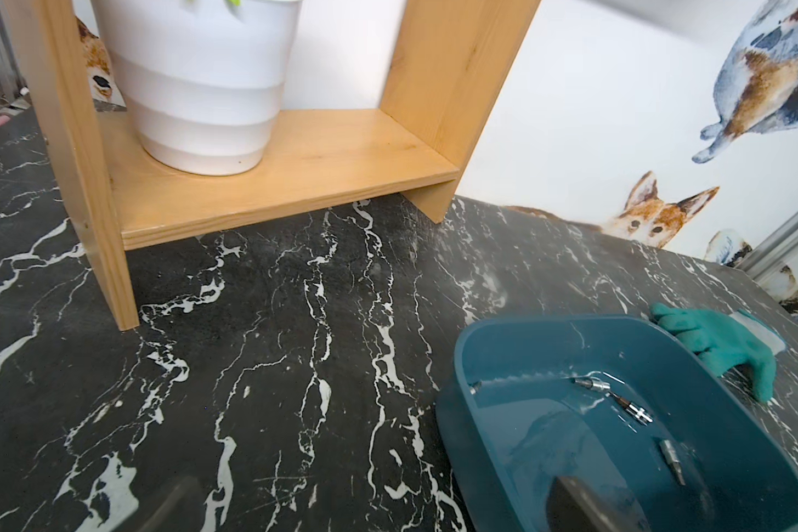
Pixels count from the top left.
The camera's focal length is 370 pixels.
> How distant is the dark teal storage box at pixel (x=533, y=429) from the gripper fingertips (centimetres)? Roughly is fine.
approx 24cm
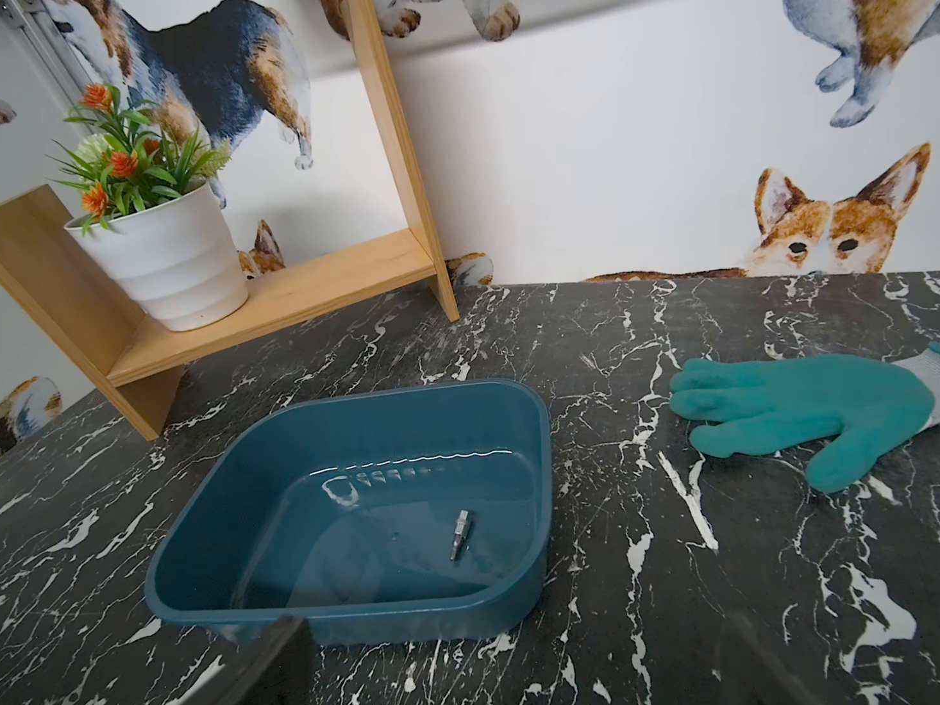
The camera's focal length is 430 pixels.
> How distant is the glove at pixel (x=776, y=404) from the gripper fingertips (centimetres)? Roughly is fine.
approx 30cm
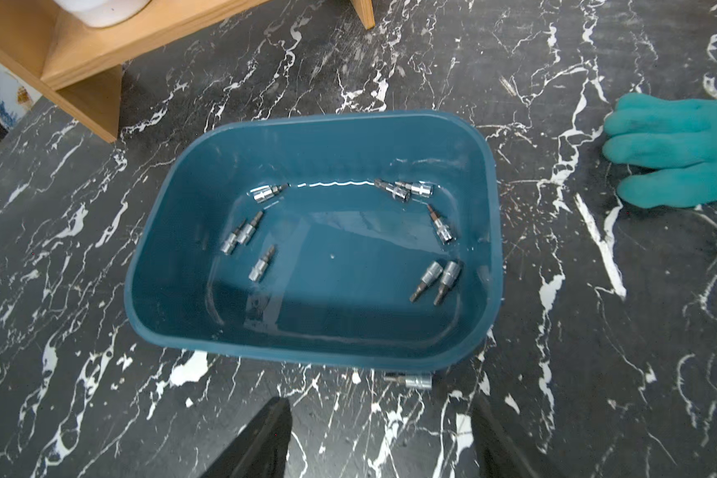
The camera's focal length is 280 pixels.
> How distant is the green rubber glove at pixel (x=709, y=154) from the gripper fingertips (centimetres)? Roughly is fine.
approx 29cm
